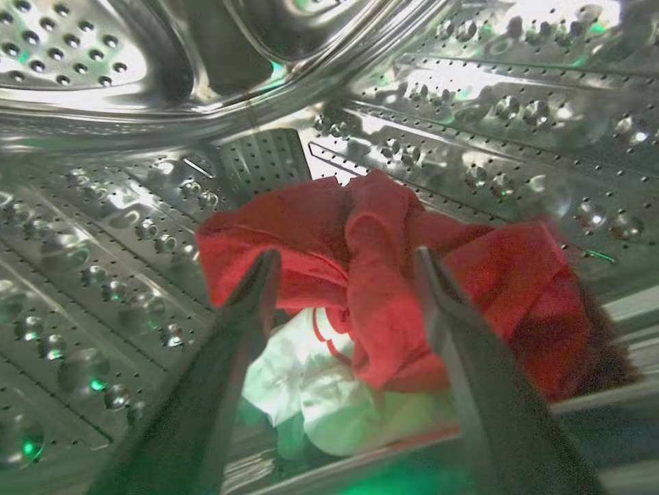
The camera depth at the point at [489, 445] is five centimetres.
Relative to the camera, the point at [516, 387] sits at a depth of six centimetres.
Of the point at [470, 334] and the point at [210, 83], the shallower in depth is the point at [470, 334].
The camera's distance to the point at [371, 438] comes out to fourteen centimetres.
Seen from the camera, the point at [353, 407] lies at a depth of fifteen centimetres.
